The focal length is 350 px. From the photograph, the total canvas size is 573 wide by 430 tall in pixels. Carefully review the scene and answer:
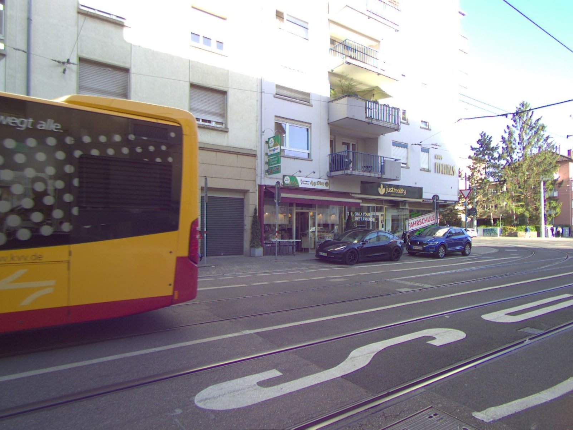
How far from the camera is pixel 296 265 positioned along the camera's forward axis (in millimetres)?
13375

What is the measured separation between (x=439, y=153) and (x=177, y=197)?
80.6 ft

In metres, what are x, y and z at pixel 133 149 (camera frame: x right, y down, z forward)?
(-2.00, -0.82, 4.52)

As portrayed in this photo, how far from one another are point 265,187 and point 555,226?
177ft

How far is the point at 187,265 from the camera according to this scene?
486 cm

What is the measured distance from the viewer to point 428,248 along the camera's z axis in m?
18.0

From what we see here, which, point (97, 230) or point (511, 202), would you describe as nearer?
point (97, 230)

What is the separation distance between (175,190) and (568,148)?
86.3m

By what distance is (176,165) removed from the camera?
194 inches

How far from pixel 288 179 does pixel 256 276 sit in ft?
26.9

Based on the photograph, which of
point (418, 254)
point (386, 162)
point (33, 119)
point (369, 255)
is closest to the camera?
point (33, 119)

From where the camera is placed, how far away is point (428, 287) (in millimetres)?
8332

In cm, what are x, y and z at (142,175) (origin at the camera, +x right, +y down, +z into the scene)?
(-193, -51, 464)

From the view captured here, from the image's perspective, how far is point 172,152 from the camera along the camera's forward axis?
477 cm

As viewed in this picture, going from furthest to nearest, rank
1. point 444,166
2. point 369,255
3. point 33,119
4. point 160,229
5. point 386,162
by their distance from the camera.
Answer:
point 444,166 > point 386,162 > point 369,255 > point 160,229 > point 33,119

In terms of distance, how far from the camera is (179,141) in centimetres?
485

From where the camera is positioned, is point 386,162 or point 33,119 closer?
point 33,119

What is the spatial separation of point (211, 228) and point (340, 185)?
15413 mm

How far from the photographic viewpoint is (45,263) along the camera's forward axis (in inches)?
152

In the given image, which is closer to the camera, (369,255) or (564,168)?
(369,255)

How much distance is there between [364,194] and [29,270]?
19.0 meters

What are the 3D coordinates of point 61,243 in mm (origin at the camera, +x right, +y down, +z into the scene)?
(-2599, 313, 3965)

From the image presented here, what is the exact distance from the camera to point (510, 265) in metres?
12.8
